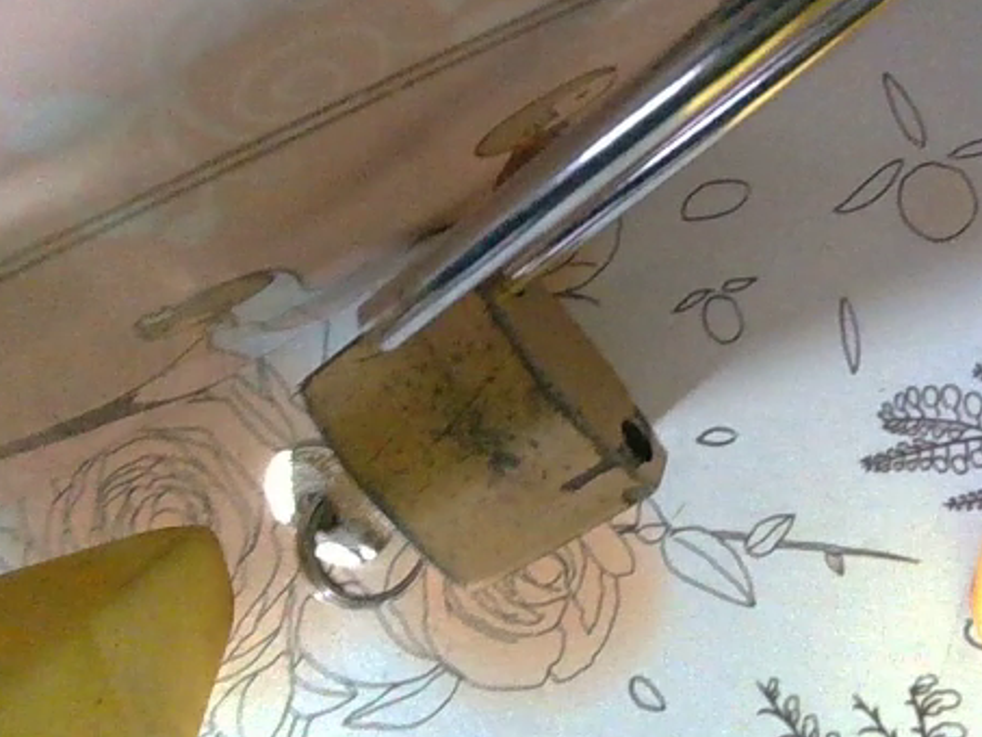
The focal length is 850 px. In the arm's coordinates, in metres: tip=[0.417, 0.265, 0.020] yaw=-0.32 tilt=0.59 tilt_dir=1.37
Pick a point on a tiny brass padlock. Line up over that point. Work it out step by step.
Tiny brass padlock: pixel (493, 434)
Spot straight below the gripper: (611, 559)
Gap right in the image ~ -0.009 m
Gap up in the image ~ 0.016 m
Image right, in the arm's axes = (cos(yaw), sin(yaw)) = (cos(-0.32), sin(-0.32)) = (0.949, -0.315)
Image up, in the arm's axes = (-sin(yaw), cos(yaw)) = (0.315, 0.949)
Move = gap right * image right + gap up * image up = -0.009 * (0.949, -0.315) + 0.016 * (0.315, 0.949) = (-0.004, 0.018) m
New position = tip + move = (0.417, 0.265) + (-0.004, 0.018) = (0.413, 0.283) m
Distance to move = sqrt((-0.004)**2 + 0.018**2) = 0.018 m
Lined up before the move (within 0.02 m)? 0.018 < 0.02, so yes
